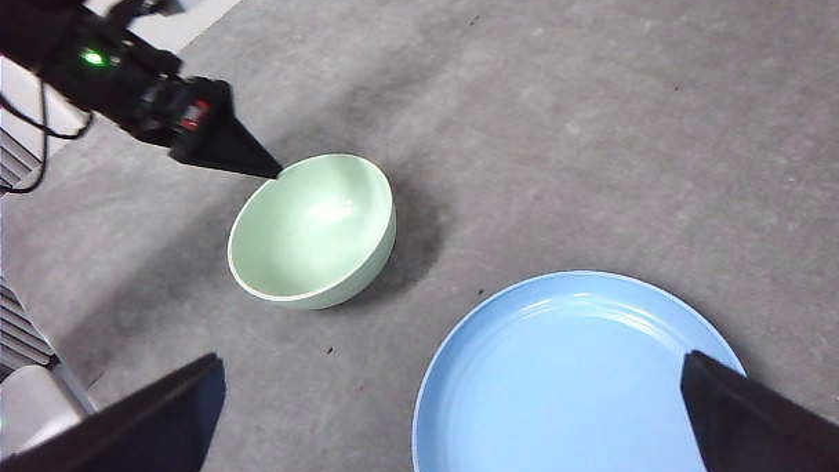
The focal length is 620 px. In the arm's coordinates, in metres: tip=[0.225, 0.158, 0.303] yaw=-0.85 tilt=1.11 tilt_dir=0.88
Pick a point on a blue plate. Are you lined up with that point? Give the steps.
Blue plate: at (580, 411)
Where the gripper would land if lowered vertically: below the image
Offset right in the image ≈ -0.003 m
Offset up in the image ≈ 0.105 m
Image right, in the arm's axes = (cos(yaw), sin(yaw)) = (cos(-0.85), sin(-0.85)) = (0.660, -0.751)
Image up, in the arm's axes = (-sin(yaw), cos(yaw)) = (0.751, 0.660)
Move = offset right × image right + offset up × image up = -0.003 × (0.660, -0.751) + 0.105 × (0.751, 0.660) = (0.077, 0.072) m
New position = tip + move = (0.225, 0.158) + (0.077, 0.072) = (0.302, 0.230) m
Length of the move = √(0.077² + 0.072²) = 0.105 m
Lined up (within 0.02 m)? 0.105 ≥ 0.02, so no
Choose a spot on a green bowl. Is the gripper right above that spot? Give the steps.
Green bowl: at (313, 229)
Where the gripper would land if lowered vertically: below the image
Offset right in the image ≈ -0.207 m
Offset up in the image ≈ 0.290 m
Image right, in the arm's axes = (cos(yaw), sin(yaw)) = (cos(-0.85), sin(-0.85)) = (0.660, -0.751)
Image up, in the arm's axes = (-sin(yaw), cos(yaw)) = (0.751, 0.660)
Move = offset right × image right + offset up × image up = -0.207 × (0.660, -0.751) + 0.290 × (0.751, 0.660) = (0.081, 0.347) m
New position = tip + move = (0.225, 0.158) + (0.081, 0.347) = (0.306, 0.505) m
Length of the move = √(0.081² + 0.347²) = 0.356 m
Lined up (within 0.02 m)? 0.356 ≥ 0.02, so no
